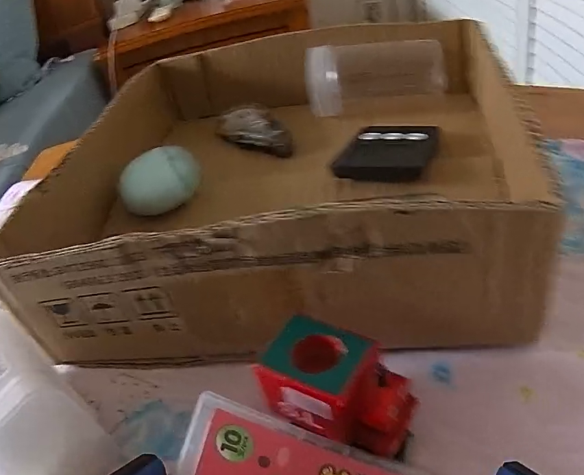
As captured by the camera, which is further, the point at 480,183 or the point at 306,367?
the point at 480,183

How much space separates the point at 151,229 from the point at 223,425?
0.584 ft

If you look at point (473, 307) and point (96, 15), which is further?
point (96, 15)

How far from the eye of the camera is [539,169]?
17.9 centimetres

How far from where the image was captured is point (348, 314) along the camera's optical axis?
198 mm

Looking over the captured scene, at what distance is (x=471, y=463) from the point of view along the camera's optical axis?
6.68 inches

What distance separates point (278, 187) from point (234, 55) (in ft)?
0.467

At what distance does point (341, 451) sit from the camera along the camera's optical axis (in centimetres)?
15.1

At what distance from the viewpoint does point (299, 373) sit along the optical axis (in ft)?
0.533

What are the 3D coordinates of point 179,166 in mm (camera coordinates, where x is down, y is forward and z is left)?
(-44, 303, 68)

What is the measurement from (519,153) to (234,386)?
6.66 inches

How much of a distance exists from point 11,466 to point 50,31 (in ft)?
4.256

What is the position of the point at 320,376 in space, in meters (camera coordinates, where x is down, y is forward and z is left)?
(0.044, 0.160, -0.009)

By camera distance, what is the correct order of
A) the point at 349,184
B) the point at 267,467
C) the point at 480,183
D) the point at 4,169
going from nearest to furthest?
1. the point at 267,467
2. the point at 480,183
3. the point at 349,184
4. the point at 4,169

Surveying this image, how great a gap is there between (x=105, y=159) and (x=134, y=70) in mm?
868

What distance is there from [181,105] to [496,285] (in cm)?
31.7

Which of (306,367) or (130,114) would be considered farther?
(130,114)

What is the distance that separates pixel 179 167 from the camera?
0.302 metres

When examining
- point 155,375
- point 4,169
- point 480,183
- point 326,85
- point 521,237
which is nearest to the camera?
point 521,237

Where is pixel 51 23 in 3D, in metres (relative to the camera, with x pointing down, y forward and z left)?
(-0.587, 1.153, 0.626)

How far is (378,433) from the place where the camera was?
0.519 ft

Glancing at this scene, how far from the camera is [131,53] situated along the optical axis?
3.478 feet

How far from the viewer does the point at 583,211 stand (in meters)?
0.261
